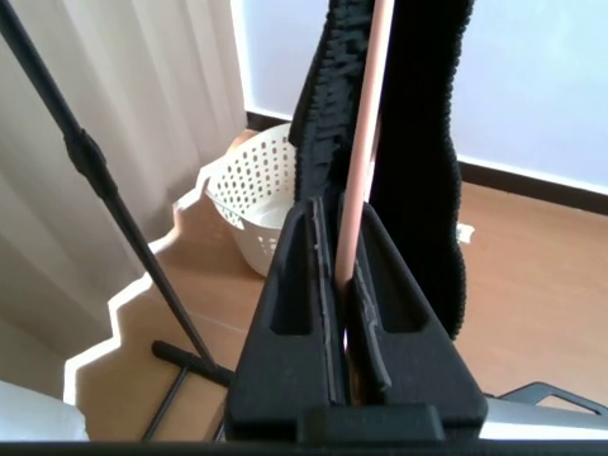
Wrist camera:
distance camera pixel x=205, y=270
(Unit: meters)

1.38 meters

distance camera pixel x=575, y=217
(Unit: meters)

1.39 meters

distance camera pixel x=288, y=193
(Unit: meters)

1.39 meters

distance camera pixel x=120, y=413
(Unit: meters)

1.09 meters

distance camera pixel x=146, y=389
(Unit: meters)

1.13 meters

distance camera pixel x=80, y=400
(Unit: meters)

1.11 meters

depth of pixel x=525, y=260
(Unit: meters)

1.32 meters

What is the direct line distance between pixel x=575, y=217 and pixel x=205, y=270, in meters?

1.28 meters

